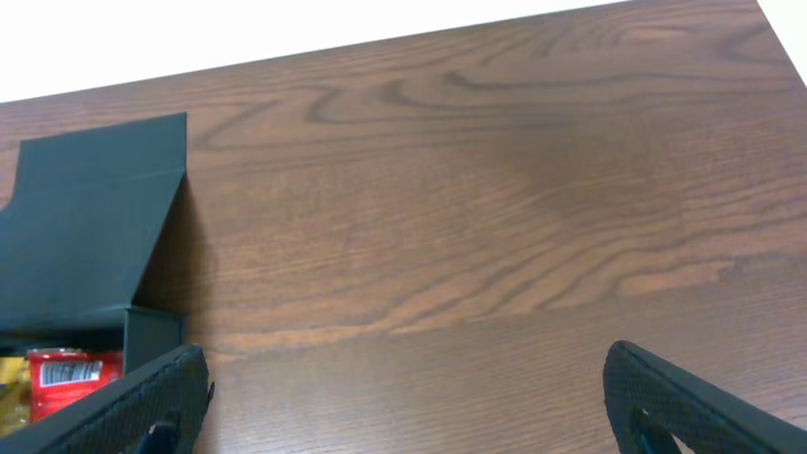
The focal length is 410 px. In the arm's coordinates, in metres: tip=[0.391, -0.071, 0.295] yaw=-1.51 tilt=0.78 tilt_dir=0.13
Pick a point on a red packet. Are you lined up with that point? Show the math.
Red packet: pixel (71, 372)
Going straight down, the gripper lands at: (420, 375)
Gap right in the picture ≈ -0.304 m
Gap up in the picture ≈ -0.002 m
Picture right, in the arm's axes = (cos(yaw), sin(yaw)) = (cos(-1.51), sin(-1.51)) = (0.061, -0.998)
Picture up, in the arm's axes = (-sin(yaw), cos(yaw)) = (0.998, 0.061)
Move = gap right × picture right + gap up × picture up = -0.304 × (0.061, -0.998) + (-0.002) × (0.998, 0.061) = (-0.021, 0.303) m
Target = tip + move = (0.391, -0.071) + (-0.021, 0.303) = (0.370, 0.232) m
Length of the move = √((-0.021)² + 0.303²) = 0.304 m
Lined up (within 0.02 m)? 0.304 ≥ 0.02, so no
